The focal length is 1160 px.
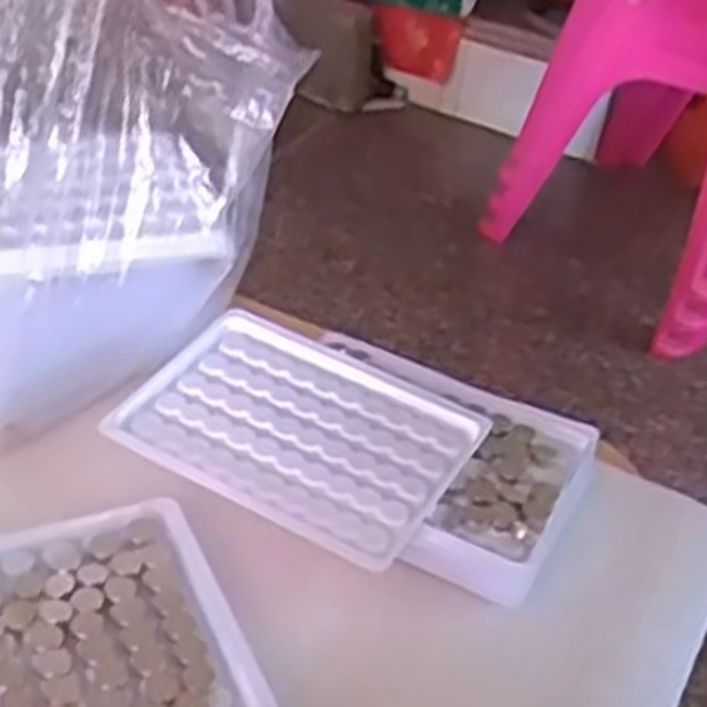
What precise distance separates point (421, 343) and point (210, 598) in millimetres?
1425

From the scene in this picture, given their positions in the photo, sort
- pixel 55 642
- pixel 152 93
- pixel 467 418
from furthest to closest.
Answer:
pixel 467 418 > pixel 152 93 > pixel 55 642

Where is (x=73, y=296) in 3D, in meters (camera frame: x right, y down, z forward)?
(-0.110, -0.023, 0.452)

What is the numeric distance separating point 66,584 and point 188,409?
93mm

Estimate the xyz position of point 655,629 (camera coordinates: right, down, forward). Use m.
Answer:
(0.117, 0.108, 0.451)

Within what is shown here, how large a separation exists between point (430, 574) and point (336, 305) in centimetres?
151.8

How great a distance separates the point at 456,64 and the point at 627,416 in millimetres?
1070

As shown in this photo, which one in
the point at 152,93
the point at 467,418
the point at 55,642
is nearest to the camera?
the point at 55,642

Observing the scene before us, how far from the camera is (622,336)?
6.428 feet

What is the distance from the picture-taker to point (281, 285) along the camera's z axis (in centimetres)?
194.8

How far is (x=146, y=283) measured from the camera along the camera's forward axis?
0.469m

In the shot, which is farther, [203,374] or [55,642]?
[203,374]

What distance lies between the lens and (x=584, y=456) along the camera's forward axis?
488mm

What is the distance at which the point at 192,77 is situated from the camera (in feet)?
1.378

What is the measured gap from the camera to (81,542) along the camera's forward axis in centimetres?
42.3

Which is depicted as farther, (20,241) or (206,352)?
(206,352)

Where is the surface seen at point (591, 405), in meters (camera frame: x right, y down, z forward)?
(0.355, 0.079, 1.755)

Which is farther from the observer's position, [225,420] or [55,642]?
[225,420]

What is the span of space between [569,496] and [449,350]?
137.5 cm

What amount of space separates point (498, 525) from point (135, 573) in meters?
0.139

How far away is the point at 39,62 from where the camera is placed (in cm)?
39.1

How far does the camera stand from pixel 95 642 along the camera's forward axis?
384 mm

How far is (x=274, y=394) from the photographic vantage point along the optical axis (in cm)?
47.7
